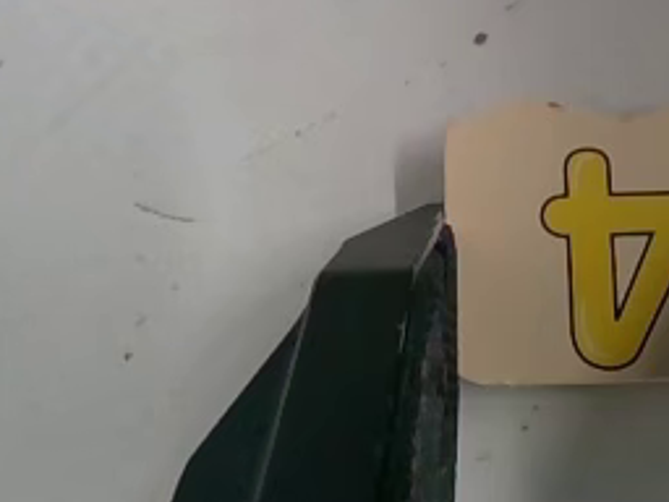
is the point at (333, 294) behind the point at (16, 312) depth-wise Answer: no
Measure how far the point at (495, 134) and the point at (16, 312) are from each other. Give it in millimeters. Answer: 55
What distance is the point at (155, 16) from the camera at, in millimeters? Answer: 121
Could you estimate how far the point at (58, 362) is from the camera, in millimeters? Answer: 116
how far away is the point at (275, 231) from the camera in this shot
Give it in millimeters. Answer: 112
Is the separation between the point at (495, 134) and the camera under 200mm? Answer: yes
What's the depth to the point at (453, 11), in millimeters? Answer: 112
